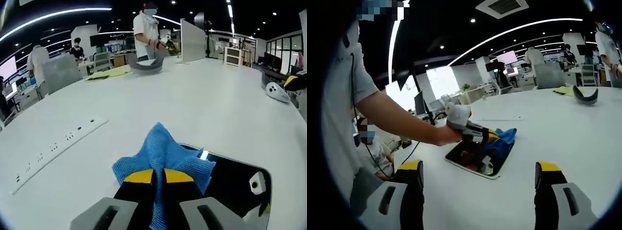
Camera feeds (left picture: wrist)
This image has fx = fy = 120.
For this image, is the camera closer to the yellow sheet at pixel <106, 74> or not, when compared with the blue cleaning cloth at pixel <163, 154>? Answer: no
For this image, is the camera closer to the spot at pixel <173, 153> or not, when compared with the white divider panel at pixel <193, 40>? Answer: yes
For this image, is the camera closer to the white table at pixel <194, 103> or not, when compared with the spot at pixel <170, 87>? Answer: yes
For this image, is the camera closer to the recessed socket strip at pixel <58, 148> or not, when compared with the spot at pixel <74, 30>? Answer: yes
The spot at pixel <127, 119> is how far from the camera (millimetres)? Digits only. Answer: 235
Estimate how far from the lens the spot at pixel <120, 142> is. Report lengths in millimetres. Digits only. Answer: 181
